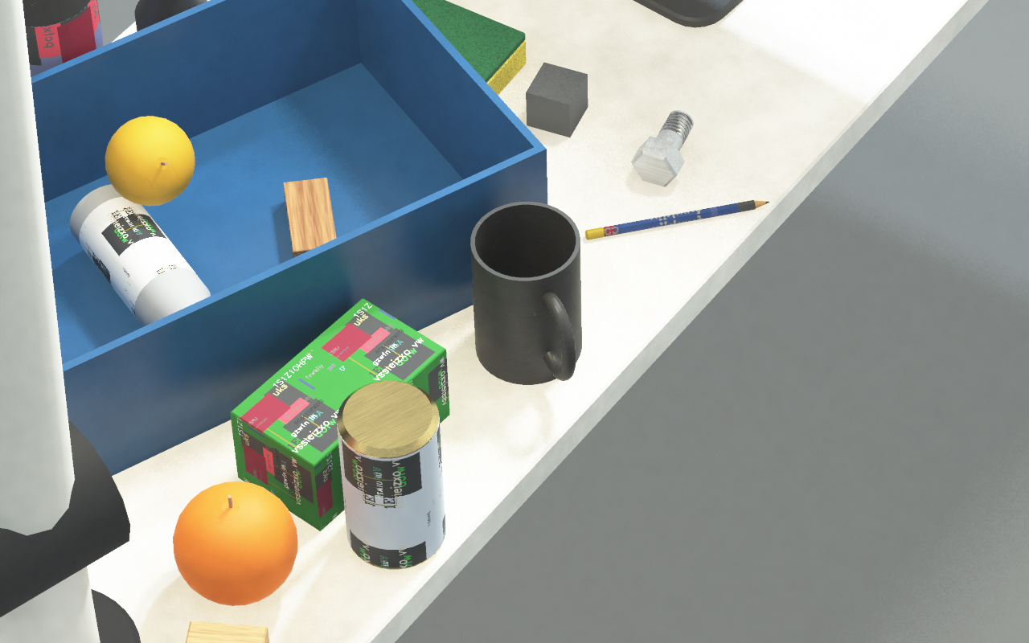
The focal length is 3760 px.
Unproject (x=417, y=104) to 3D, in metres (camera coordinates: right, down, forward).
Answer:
(-0.071, -0.159, 2.747)

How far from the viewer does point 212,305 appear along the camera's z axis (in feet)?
8.185

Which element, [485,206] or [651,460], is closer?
[485,206]

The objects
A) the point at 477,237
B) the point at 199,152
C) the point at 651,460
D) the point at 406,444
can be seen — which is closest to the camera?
the point at 406,444

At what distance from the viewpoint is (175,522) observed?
252.2 centimetres

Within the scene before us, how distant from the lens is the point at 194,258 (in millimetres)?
2683

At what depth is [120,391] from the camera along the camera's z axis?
250.0 cm

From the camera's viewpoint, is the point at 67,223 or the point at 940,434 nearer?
the point at 67,223

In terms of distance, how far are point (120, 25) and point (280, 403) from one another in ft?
5.234

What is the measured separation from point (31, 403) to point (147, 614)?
1.106 feet

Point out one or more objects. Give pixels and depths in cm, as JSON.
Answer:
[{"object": "mug", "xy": [526, 292], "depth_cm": 252.9}, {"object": "pencil", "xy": [673, 219], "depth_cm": 269.3}]

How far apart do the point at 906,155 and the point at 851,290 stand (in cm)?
20.0

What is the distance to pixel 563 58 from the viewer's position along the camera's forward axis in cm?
281.7

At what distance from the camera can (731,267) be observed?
8.823 feet

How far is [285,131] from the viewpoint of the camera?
2.768 m

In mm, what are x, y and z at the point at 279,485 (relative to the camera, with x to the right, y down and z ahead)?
(-157, 109, 2512)

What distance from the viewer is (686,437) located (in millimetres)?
3616

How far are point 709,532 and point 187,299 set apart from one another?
1.051 metres
